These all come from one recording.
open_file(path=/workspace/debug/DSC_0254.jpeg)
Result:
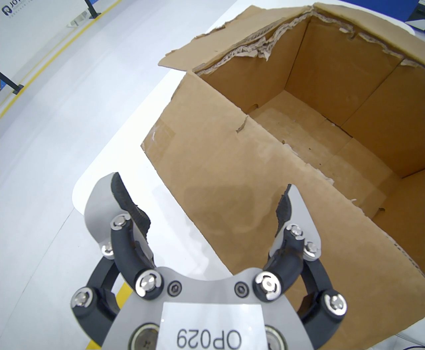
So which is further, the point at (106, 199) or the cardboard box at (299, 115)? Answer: cardboard box at (299, 115)
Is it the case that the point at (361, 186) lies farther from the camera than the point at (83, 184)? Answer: Nope.
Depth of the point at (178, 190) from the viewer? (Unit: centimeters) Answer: 18.1
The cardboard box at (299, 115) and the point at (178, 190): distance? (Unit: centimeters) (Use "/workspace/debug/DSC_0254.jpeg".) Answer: 30.7
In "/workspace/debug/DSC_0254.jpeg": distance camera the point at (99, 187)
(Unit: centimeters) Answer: 8.6
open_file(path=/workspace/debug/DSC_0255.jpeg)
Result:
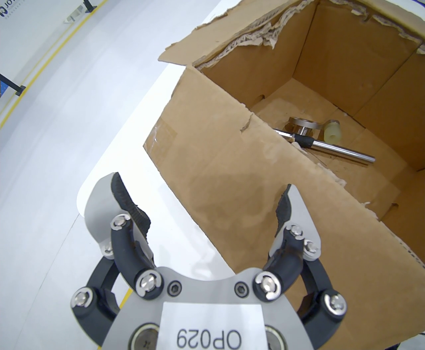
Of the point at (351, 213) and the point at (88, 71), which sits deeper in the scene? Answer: point at (88, 71)
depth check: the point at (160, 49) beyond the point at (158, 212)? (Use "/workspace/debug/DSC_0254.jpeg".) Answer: Yep.
